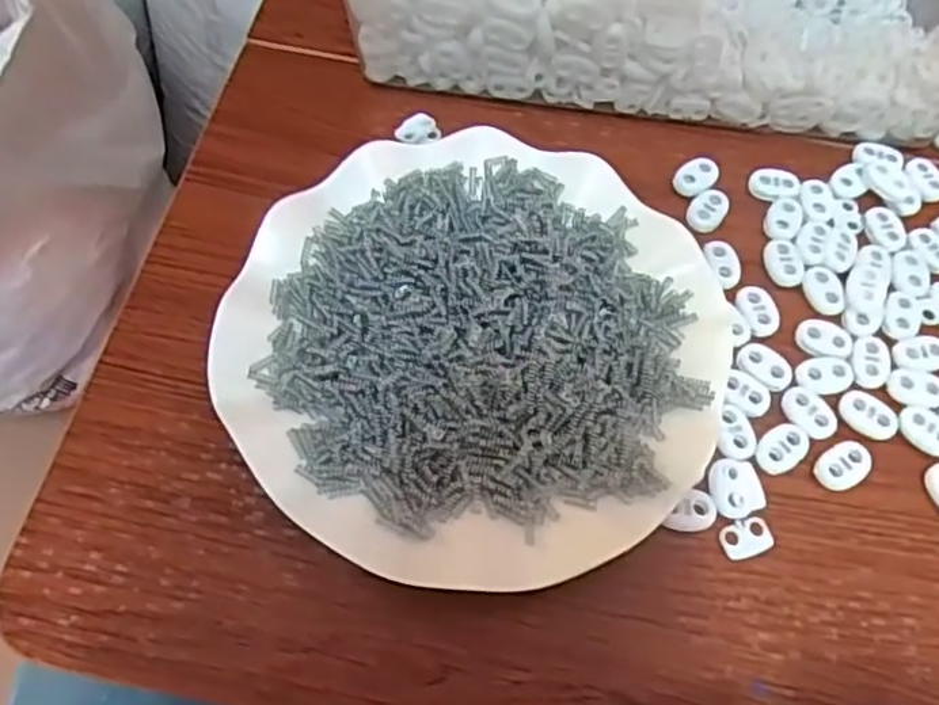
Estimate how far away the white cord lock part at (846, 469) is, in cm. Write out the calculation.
Endpoints: (819, 483), (868, 450)
True size: about 2.2 cm
Size in the image = sqrt((868 - 819)^2 + (483 - 450)^2) = 59 px
Focal length: about 770 px
Depth = focal length * true size / size in the image = 770 * 2.2 / 59 = 28.7 cm
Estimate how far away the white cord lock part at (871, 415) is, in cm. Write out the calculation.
Endpoints: (839, 398), (896, 432)
True size: about 2.6 cm
Size in the image = sqrt((896 - 839)^2 + (432 - 398)^2) = 66 px
Depth = focal length * true size / size in the image = 770 * 2.6 / 66 = 30.3 cm
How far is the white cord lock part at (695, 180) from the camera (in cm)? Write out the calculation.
Endpoints: (673, 188), (717, 164)
True size: about 2.3 cm
Size in the image = sqrt((717 - 673)^2 + (188 - 164)^2) = 50 px
Depth = focal length * true size / size in the image = 770 * 2.3 / 50 = 35.4 cm
